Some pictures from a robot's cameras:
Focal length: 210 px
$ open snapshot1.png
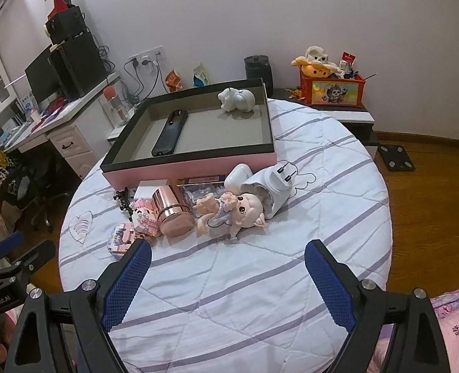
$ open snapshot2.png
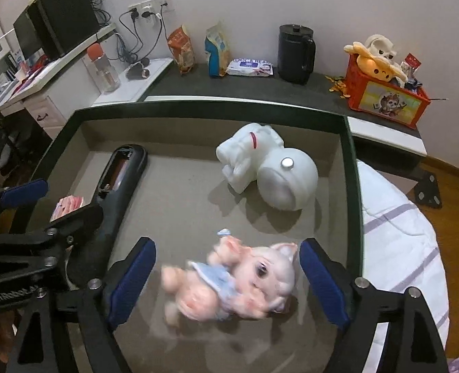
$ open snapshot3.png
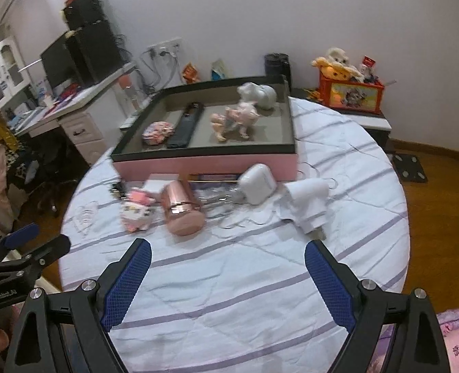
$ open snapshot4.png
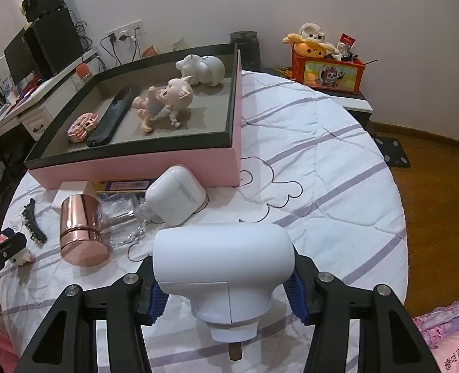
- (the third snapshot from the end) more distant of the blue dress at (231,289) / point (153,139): point (153,139)
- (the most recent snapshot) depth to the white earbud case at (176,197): 6.1 in
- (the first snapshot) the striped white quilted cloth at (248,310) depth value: 7.2 in
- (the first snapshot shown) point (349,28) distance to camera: 29.8 in
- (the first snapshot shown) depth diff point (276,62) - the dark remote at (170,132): 24.8 in
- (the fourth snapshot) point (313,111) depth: 9.1 in
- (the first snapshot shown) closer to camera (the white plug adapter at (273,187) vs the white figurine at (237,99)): the white plug adapter
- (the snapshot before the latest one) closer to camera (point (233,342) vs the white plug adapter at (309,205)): point (233,342)
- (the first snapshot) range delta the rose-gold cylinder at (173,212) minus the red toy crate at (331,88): -24.5 in
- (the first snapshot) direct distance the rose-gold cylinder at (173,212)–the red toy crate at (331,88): 38.7 in
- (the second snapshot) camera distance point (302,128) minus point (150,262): 2.0 in
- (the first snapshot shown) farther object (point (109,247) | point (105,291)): point (109,247)
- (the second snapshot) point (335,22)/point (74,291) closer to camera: point (74,291)
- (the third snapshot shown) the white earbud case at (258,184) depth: 9.5 in
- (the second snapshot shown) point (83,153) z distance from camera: 8.3 in
